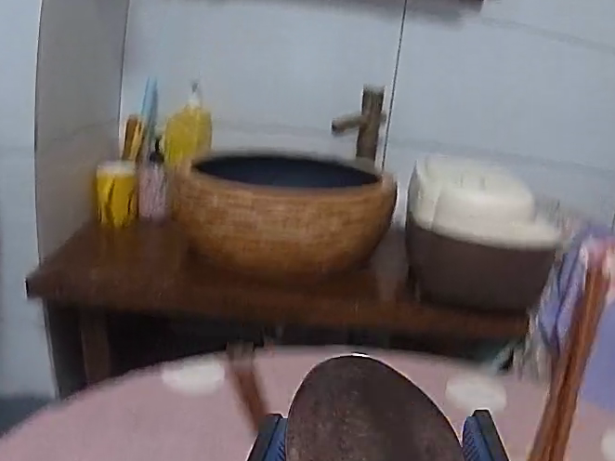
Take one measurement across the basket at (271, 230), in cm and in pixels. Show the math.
Physical span ~ 35.1 cm
Edge pixels: (174, 211), (390, 222)
Span in the image = sqrt((390 - 174)**2 + (222 - 211)**2) = 216 px
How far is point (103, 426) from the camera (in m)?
0.488
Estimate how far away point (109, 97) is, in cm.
103.7
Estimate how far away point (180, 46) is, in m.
1.088
